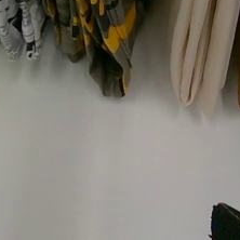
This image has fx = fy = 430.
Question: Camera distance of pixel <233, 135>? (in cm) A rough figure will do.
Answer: About 47 centimetres.

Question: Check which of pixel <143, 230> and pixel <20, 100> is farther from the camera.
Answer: Pixel <20, 100>.

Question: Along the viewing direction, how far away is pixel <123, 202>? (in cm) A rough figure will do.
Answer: About 43 centimetres.

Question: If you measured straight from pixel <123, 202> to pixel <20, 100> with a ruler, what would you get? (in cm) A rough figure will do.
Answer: About 17 centimetres.

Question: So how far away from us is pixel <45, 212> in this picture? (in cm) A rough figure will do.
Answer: About 43 centimetres.

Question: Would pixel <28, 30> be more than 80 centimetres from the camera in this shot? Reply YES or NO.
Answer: NO.

